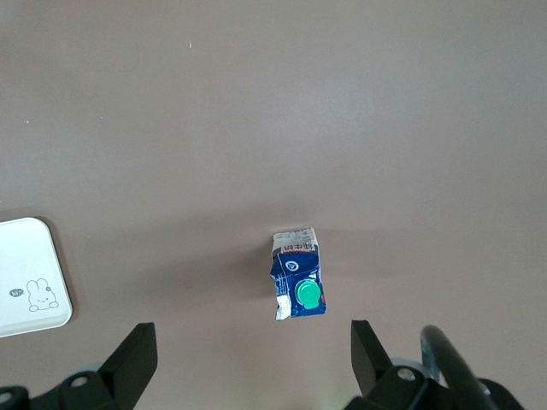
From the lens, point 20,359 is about 66.3 centimetres away.
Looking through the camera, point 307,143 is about 59.1 centimetres away.
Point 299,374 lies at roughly 66.0 centimetres from the camera.
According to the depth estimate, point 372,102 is 57.9 centimetres from the camera.
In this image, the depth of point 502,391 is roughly 9.5 centimetres.
